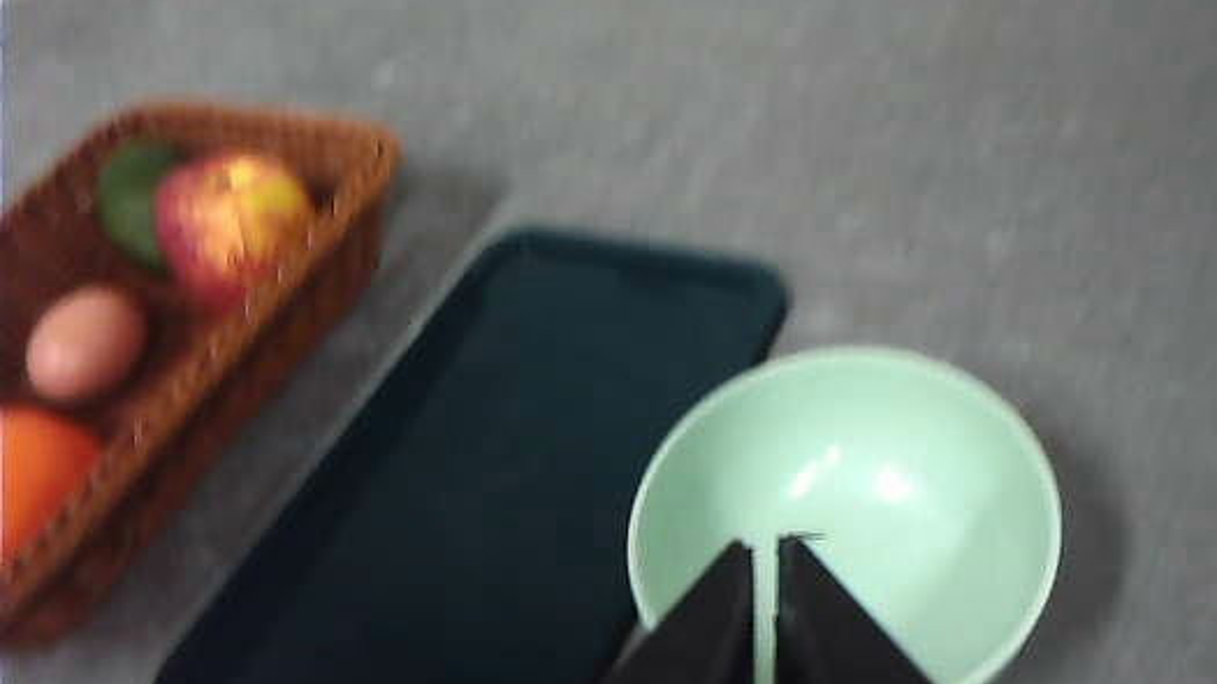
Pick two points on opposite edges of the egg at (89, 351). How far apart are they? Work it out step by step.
True span ≈ 4.6 cm
Opposite edges: (56, 301), (112, 386)
Span in the image = √((112 - 56)² + (386 - 301)²) = 102 px
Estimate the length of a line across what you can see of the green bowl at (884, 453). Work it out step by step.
True span ≈ 13.5 cm
Opposite edges: (629, 553), (1058, 507)
Span in the image = √((1058 - 629)² + (553 - 507)²) = 431 px
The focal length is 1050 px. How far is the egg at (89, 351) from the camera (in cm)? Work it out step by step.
Depth = focal length · true span / span in the image = 1050 · 4.6 / 102 = 47.4 cm
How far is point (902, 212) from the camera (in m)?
0.50
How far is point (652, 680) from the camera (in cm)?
8.9
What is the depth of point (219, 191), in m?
0.47
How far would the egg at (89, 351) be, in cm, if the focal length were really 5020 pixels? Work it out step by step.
Depth = focal length · true span / span in the image = 5020 · 4.6 / 102 = 226.4 cm
